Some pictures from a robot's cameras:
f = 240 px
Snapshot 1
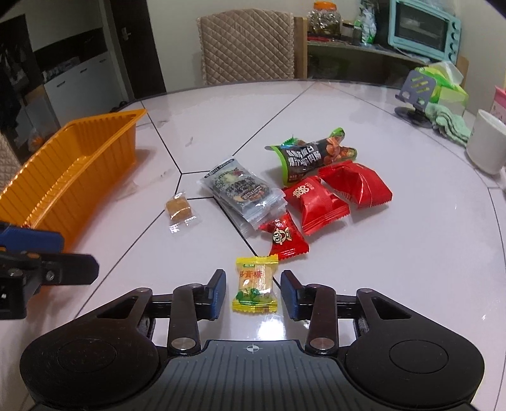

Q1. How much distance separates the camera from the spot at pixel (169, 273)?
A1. 7.4 inches

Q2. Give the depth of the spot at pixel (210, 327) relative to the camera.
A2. 6.1 inches

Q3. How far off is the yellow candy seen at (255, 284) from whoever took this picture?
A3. 6.4 inches

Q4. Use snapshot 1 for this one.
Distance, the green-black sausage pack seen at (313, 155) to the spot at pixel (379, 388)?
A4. 8.7 inches

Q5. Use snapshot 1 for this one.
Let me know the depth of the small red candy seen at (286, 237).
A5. 7.2 inches

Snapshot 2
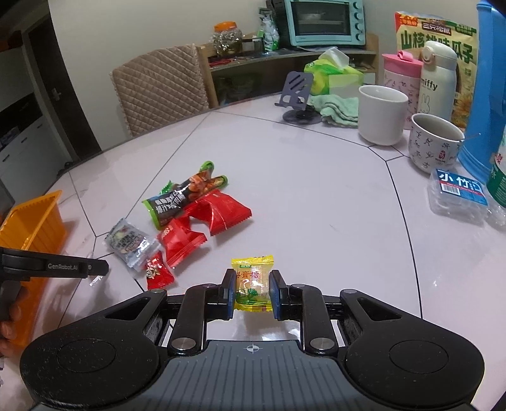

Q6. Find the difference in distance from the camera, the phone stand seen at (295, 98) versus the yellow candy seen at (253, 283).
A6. 10.0 inches

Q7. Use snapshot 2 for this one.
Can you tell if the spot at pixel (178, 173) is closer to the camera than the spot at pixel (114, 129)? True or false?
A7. true

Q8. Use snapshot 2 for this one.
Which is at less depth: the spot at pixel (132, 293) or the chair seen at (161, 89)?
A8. the spot at pixel (132, 293)

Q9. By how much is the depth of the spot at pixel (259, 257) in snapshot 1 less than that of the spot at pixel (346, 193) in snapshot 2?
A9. 3.7 inches

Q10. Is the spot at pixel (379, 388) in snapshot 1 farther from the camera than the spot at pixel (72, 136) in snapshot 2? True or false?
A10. false

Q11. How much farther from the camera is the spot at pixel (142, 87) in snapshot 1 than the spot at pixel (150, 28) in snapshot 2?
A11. 65.4 inches

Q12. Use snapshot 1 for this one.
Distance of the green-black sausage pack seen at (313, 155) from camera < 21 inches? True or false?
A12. true

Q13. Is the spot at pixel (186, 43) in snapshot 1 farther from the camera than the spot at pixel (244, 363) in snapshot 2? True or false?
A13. true

